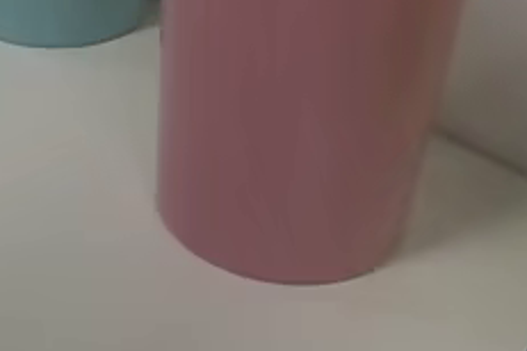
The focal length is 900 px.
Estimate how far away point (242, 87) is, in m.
0.424
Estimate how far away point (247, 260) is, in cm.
47.1
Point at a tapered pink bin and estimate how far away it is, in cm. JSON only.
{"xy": [311, 7], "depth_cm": 39.1}
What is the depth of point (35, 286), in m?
0.462
